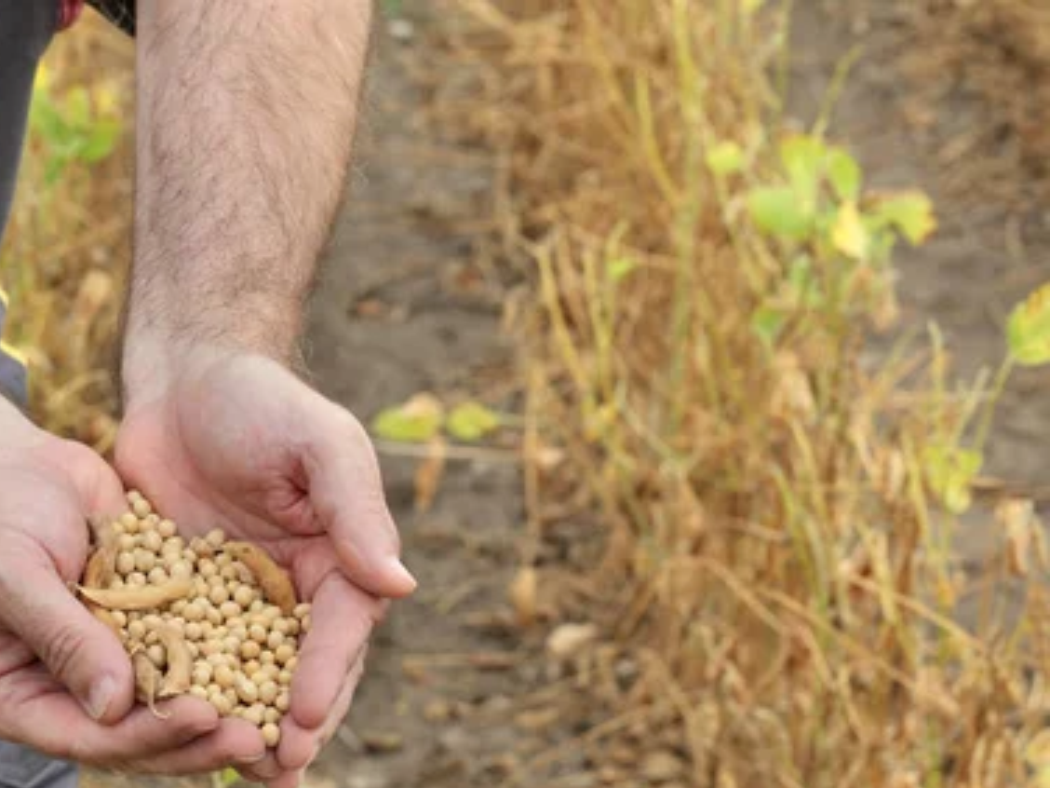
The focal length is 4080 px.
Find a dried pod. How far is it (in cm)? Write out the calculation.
Pixel: (141, 596)
Edge pixels: (87, 599), (194, 588)
Size in pixels = sqrt((194 - 87)^2 + (599 - 588)^2) = 108 px
Physical size: about 3.9 cm
Depth = focal length * physical size / size in pixels = 4080 * 3.9 / 108 = 147.3 cm
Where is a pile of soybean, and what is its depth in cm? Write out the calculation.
Pixel: (199, 616)
Edge pixels: (99, 529), (286, 691)
Size in pixels = sqrt((286 - 99)^2 + (691 - 529)^2) = 247 px
Physical size: about 9.3 cm
Depth = focal length * physical size / size in pixels = 4080 * 9.3 / 247 = 153.6 cm
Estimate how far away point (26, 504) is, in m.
1.425
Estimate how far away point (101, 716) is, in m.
1.405
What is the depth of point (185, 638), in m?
1.531
